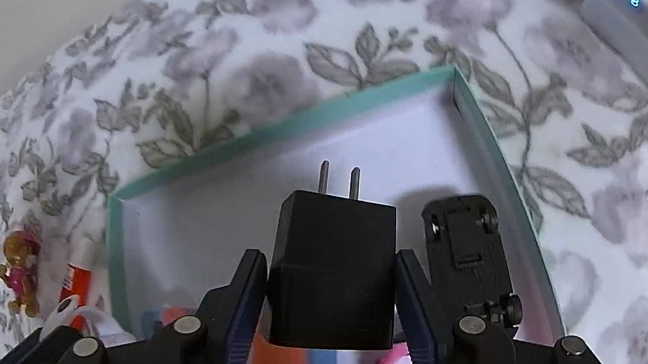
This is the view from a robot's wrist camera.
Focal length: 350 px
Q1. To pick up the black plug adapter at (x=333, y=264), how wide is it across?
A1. 4.1 cm.

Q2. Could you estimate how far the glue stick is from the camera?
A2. 21.0 cm.

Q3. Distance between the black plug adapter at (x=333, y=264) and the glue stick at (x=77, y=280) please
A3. 22.0 cm.

